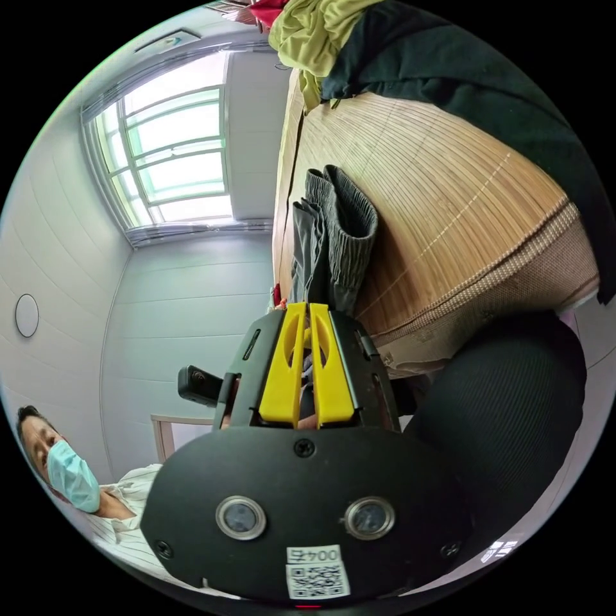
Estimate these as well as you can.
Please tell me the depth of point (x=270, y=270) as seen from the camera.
2.70 metres
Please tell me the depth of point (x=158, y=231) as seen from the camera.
2.28 metres
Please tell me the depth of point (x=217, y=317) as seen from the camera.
2.29 metres
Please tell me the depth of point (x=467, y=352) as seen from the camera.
0.11 metres
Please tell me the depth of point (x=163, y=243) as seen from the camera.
2.49 metres
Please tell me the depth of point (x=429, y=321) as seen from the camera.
0.12 metres
